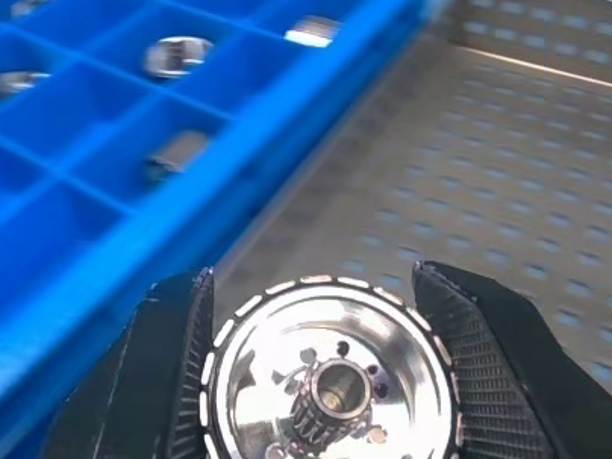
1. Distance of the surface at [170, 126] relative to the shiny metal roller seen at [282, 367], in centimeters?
18.0
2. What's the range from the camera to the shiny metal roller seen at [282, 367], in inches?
3.5
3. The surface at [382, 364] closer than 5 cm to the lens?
No
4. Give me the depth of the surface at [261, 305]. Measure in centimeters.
9.0
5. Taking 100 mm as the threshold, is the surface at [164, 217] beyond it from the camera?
Yes
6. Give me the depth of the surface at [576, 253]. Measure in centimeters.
24.9
